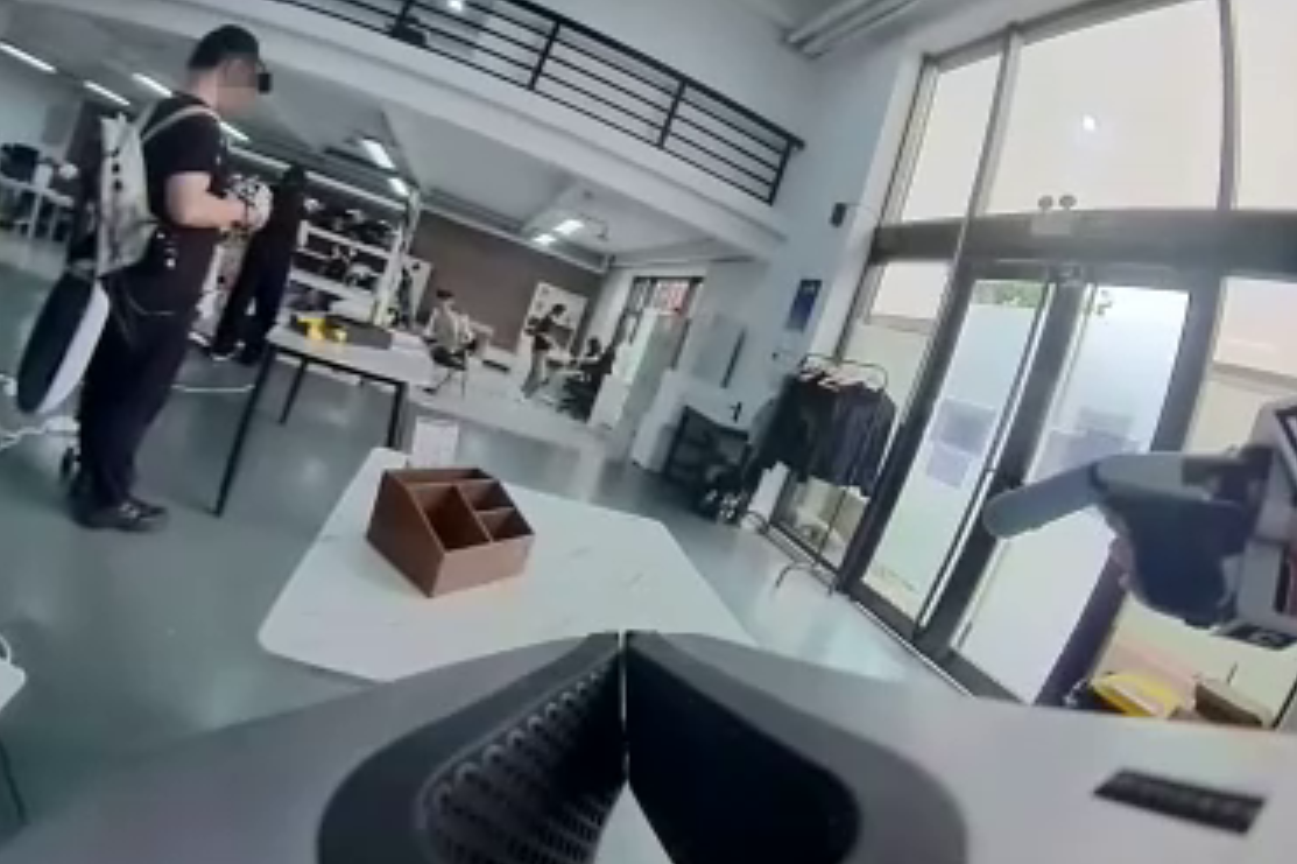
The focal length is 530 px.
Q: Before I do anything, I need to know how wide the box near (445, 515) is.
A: 9.8 inches
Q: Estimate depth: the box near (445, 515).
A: 30.4 inches
